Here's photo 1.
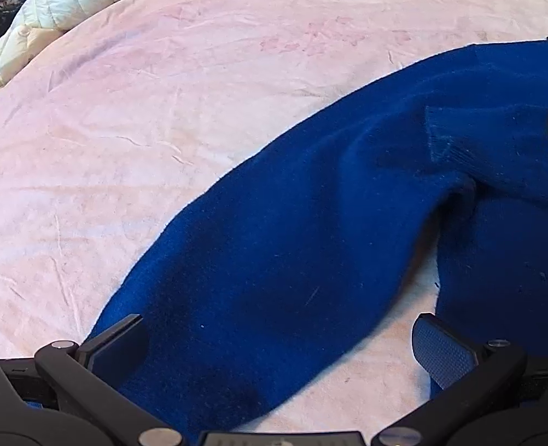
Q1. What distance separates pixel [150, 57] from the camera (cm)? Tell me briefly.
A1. The camera is 40.3 cm from pixel [150, 57].

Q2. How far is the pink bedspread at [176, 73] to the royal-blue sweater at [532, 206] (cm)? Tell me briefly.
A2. It's about 31.6 cm.

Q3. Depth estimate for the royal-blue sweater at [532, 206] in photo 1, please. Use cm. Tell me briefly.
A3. The depth is 18.9 cm.

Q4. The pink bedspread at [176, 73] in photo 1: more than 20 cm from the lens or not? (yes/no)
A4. Yes.

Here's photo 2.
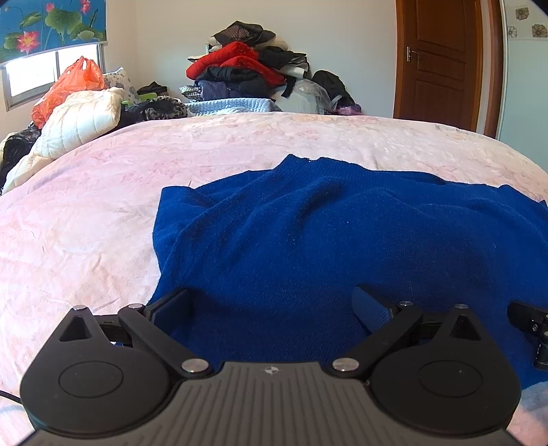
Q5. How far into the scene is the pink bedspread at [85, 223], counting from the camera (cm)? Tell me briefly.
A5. 23.7 cm, roughly.

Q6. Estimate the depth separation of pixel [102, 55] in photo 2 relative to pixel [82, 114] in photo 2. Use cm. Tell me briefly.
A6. Depth difference is 115.0 cm.

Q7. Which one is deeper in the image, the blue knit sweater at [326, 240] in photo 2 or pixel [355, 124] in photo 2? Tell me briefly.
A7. Pixel [355, 124] in photo 2 lies farther out.

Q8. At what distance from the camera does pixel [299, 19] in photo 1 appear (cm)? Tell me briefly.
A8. Around 39.1 cm.

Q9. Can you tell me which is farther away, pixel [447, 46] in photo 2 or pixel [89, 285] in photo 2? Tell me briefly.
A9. pixel [447, 46] in photo 2

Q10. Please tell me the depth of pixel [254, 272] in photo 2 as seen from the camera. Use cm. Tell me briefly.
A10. Maybe 15.4 cm.

